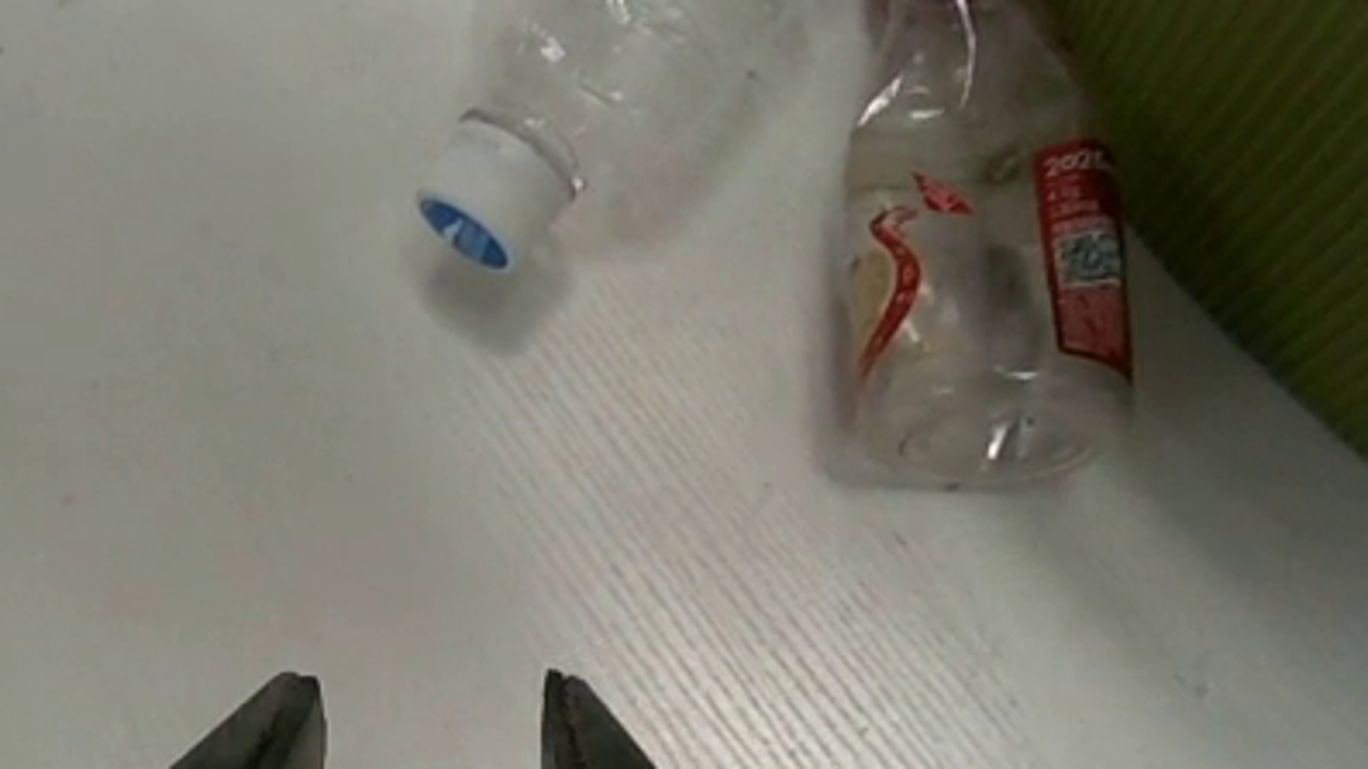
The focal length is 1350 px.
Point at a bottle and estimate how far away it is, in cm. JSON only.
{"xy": [987, 294], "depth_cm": 28.8}
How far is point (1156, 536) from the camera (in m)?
0.318
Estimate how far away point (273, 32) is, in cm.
36.7
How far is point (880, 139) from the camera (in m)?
0.313
